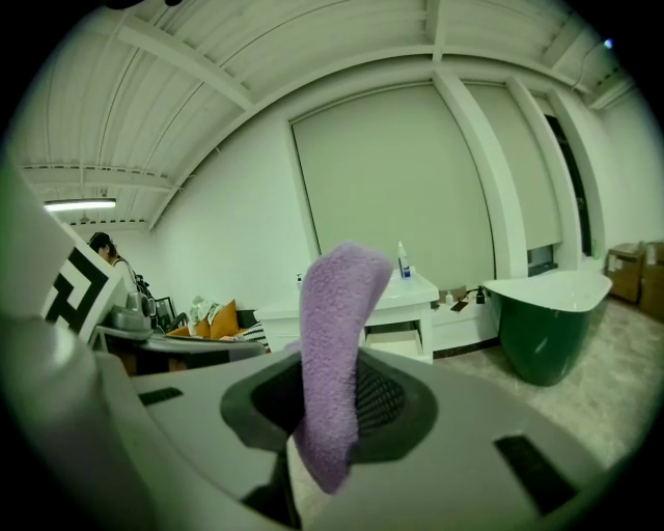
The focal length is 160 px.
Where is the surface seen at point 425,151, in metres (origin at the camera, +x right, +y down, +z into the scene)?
(0.770, -0.980, 1.032)

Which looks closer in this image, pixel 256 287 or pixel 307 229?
pixel 307 229

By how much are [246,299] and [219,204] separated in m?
1.127

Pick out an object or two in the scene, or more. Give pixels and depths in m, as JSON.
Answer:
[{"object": "purple cloth", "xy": [338, 333], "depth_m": 0.083}]

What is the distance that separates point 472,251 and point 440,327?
68.8cm

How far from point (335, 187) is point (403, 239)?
730 millimetres

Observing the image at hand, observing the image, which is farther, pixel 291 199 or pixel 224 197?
pixel 224 197

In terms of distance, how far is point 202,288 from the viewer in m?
1.786

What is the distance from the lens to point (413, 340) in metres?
0.691

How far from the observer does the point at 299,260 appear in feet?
4.215

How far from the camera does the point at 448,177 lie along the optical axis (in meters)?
1.021

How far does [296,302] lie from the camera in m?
0.959

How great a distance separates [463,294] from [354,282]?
1480 millimetres

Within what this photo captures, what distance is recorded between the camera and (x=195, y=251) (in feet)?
5.713

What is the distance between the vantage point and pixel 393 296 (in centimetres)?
63.7

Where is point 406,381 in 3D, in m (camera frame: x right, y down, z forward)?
(0.031, 0.049, 0.056)

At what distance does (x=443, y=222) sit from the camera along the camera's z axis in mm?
1099

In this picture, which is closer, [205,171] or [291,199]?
[291,199]
